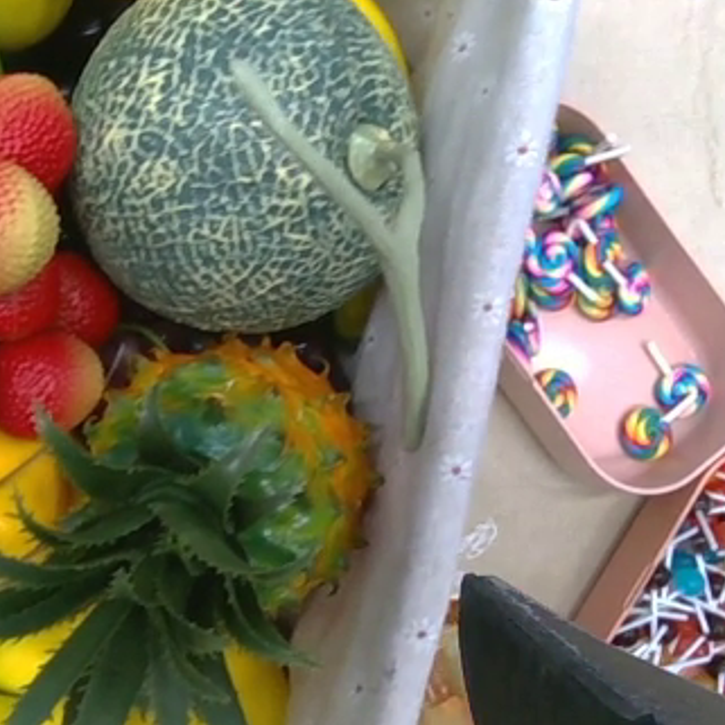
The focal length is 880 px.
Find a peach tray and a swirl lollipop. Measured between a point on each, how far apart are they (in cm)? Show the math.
Peach tray: pixel (689, 321), depth ≈ 43.3 cm
Swirl lollipop: pixel (558, 385), depth ≈ 42.9 cm
Gap across the image ≈ 7.4 cm
Depth gap = 43.3 − 42.9 = 0.4 cm
Total distance = √(gap across the image² + depth gap²) = √(7.4² + 0.4²) = 7.4 cm
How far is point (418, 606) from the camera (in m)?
0.25
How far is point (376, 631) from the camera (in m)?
0.26
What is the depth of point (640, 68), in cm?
44.8
